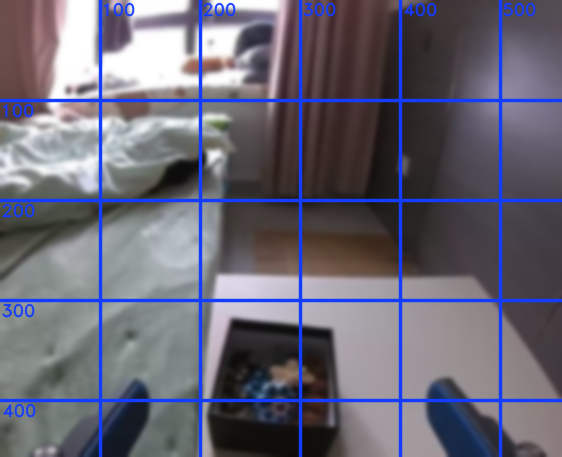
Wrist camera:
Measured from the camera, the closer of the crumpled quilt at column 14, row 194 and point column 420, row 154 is the crumpled quilt at column 14, row 194.
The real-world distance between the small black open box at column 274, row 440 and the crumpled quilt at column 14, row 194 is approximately 71.5 cm.
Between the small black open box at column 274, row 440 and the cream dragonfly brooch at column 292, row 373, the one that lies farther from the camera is the cream dragonfly brooch.
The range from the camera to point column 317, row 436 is 21.8 cm.
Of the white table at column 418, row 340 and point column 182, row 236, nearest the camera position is the white table at column 418, row 340.
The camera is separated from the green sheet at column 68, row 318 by 35.9 cm.
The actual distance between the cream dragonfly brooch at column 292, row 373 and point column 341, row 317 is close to 14.6 cm.
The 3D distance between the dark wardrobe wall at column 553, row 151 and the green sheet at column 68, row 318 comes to 104.8 cm.
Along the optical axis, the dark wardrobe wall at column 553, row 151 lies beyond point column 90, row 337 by 28.2 cm.
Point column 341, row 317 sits 41.0 cm from the camera.
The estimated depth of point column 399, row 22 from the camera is 139.9 cm.
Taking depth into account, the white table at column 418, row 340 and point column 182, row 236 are 42.6 cm apart.
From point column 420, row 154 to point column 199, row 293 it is 118.5 cm.
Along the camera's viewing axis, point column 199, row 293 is 44.7 cm out.
